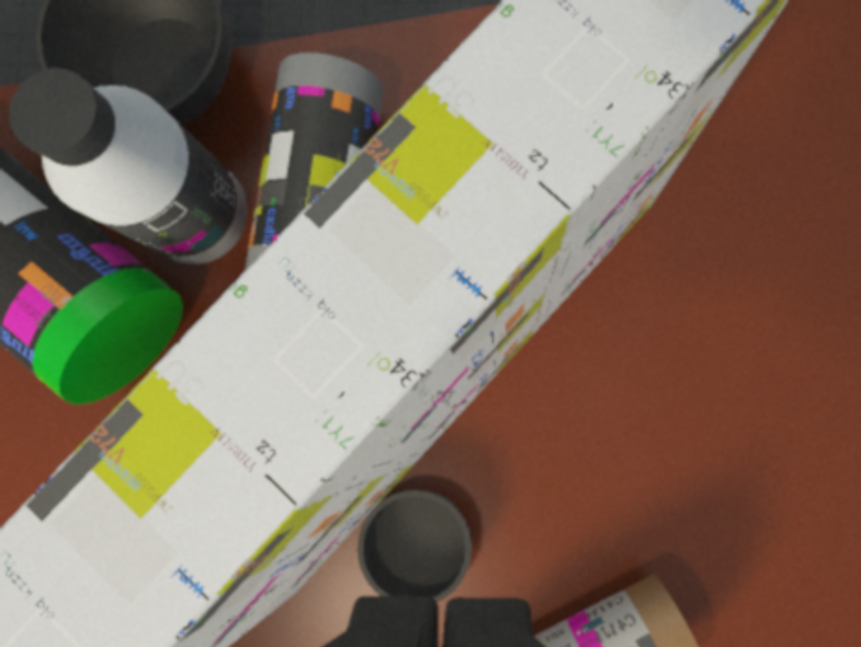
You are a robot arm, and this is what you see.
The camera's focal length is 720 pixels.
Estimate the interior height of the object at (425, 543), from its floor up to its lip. Approximately 1.6 cm
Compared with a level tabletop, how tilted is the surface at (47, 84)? Approximately 0°
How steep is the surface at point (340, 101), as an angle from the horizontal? Approximately 28°
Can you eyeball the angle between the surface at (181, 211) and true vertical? Approximately 0°
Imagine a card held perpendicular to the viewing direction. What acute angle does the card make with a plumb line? Approximately 80°
